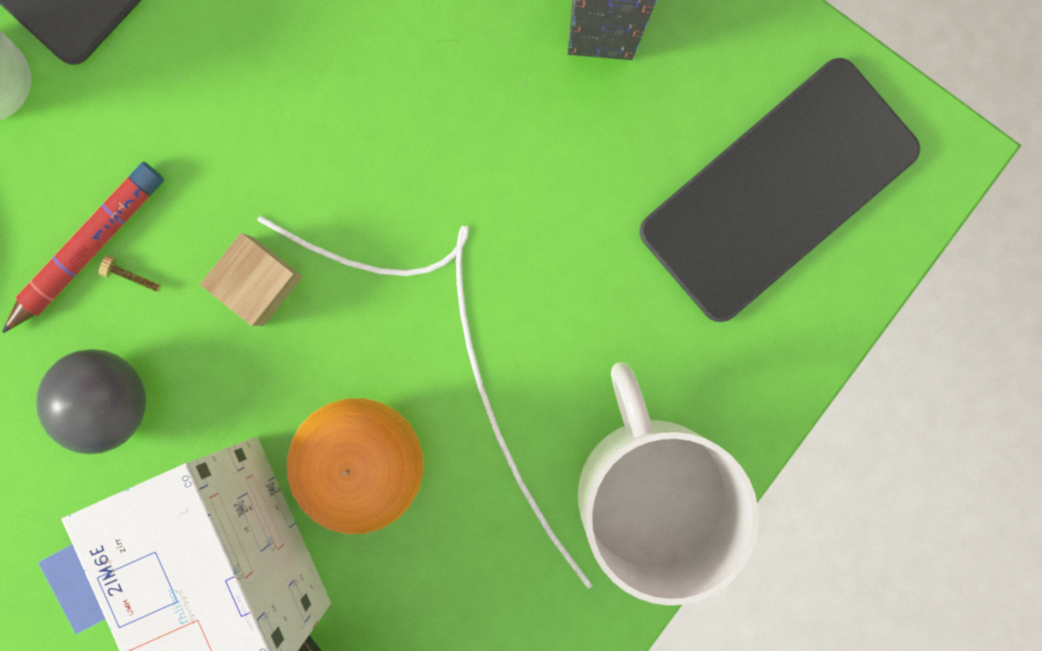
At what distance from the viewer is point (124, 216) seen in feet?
2.517

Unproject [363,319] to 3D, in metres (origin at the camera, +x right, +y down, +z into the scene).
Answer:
(-0.088, -0.003, 0.779)

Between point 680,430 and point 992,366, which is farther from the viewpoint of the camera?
point 992,366

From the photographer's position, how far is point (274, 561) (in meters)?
0.693

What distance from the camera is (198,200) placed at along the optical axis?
780mm

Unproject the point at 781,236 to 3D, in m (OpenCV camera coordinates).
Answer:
(0.144, -0.049, 0.771)

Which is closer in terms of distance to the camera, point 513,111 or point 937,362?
point 513,111

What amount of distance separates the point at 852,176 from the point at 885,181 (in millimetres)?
18

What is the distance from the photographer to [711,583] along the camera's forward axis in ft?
2.261

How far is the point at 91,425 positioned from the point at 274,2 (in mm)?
254

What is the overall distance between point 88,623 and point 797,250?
43.1cm

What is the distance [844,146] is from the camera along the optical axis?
2.531ft

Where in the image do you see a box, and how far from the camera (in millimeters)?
[202, 559], 613 millimeters

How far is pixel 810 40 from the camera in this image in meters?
0.780

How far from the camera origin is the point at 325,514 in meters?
0.721

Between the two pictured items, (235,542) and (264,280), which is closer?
(235,542)

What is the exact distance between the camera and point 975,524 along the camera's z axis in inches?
60.58

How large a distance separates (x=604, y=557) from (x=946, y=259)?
957 mm
